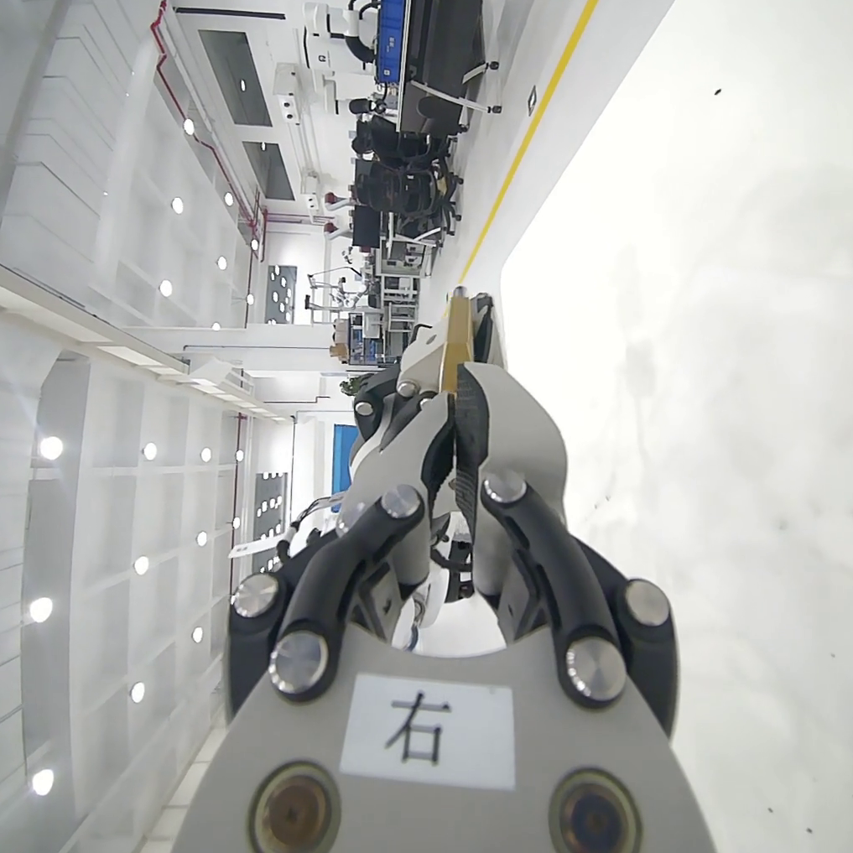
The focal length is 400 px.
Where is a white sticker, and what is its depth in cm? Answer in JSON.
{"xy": [411, 729], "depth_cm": 5.0}
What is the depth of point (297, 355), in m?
4.945
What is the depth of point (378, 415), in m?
0.201
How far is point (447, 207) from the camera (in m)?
4.062
